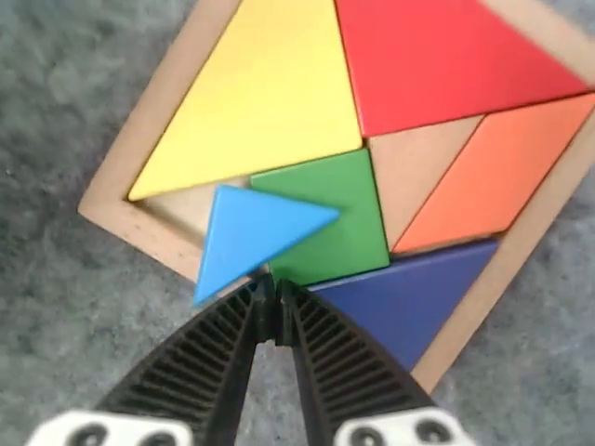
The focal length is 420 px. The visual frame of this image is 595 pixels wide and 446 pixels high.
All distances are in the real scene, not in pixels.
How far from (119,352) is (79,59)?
0.093 metres

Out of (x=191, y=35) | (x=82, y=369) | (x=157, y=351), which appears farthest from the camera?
(x=82, y=369)

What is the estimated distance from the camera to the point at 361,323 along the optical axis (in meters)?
0.133

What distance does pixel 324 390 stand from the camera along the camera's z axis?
86 mm

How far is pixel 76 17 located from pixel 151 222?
6.5 centimetres

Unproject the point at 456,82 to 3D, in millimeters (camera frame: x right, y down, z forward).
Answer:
(47, -40, 123)

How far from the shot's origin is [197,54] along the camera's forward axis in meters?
0.119

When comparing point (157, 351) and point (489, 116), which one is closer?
point (157, 351)

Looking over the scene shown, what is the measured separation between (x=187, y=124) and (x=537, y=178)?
0.346 feet

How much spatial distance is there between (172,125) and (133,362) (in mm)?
79

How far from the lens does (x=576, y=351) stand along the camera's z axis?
5.73 inches

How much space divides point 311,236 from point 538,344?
0.088 metres

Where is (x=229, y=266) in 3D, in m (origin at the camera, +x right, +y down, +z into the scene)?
(-0.019, 0.014, 0.125)

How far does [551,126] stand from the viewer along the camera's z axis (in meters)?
0.127

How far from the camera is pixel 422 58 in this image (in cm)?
12.1

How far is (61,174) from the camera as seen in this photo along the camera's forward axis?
131 millimetres

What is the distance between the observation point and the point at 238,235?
0.406ft

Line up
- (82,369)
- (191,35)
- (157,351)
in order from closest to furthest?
(157,351) → (191,35) → (82,369)

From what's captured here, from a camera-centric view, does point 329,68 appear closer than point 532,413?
Yes

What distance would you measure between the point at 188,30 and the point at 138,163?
0.040 metres

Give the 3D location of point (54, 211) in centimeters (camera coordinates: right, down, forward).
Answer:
(-7.4, -0.2, 13.2)

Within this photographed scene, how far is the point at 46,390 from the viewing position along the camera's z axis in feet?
0.462

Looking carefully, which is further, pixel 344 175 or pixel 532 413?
pixel 532 413
